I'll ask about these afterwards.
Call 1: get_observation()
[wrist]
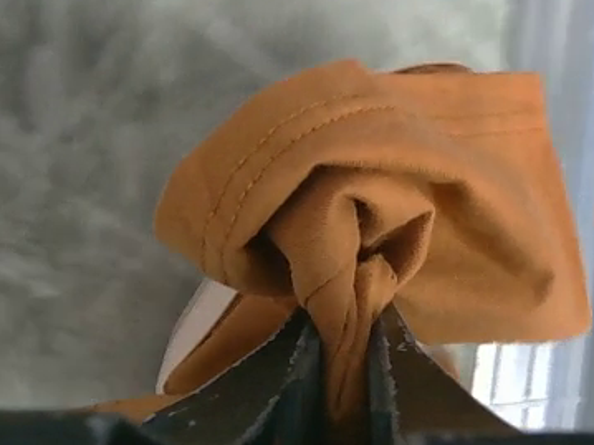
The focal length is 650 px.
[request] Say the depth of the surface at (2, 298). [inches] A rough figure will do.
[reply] 8
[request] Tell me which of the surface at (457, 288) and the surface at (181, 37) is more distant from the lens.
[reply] surface at (181, 37)
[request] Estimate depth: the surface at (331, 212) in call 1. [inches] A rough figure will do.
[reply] 5
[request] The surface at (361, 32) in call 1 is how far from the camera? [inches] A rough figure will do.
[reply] 11
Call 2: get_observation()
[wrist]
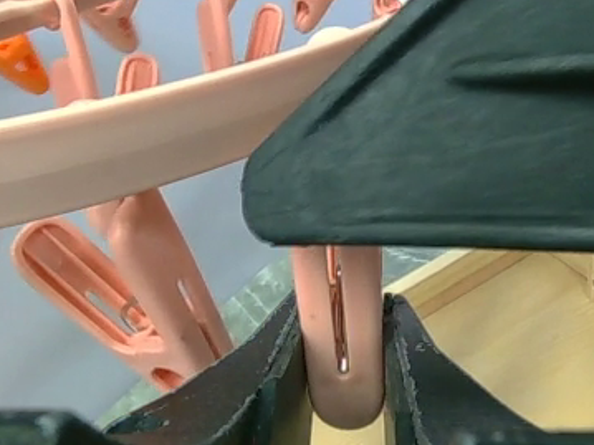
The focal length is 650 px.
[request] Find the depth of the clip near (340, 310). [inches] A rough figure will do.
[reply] 4
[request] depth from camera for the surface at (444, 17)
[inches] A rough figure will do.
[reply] 3
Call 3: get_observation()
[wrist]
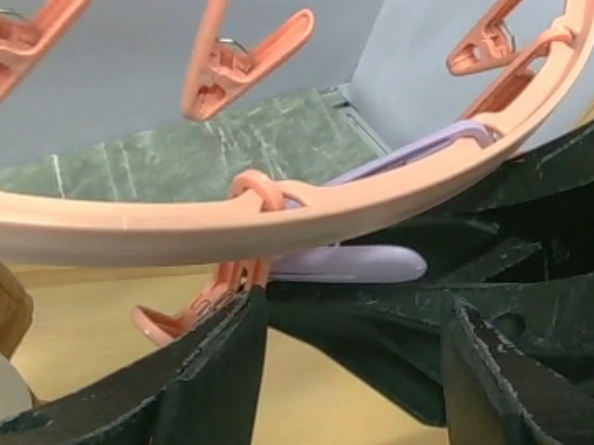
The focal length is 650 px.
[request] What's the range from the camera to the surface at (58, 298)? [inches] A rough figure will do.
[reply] 21
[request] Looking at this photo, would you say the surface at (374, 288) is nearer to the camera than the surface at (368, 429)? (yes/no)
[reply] yes
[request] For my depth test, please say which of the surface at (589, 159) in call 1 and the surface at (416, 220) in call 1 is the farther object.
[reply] surface at (589, 159) in call 1
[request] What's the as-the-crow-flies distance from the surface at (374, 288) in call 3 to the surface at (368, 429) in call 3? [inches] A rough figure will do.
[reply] 15
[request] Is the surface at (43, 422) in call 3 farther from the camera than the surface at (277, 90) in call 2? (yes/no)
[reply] no
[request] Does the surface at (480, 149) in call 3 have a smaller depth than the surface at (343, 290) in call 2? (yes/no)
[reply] no
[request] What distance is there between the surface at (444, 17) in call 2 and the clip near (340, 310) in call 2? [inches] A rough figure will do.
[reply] 2
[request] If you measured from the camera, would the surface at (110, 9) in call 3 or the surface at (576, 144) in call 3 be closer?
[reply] surface at (576, 144) in call 3
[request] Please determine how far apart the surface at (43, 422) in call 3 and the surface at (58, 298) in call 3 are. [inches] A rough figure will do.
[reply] 19
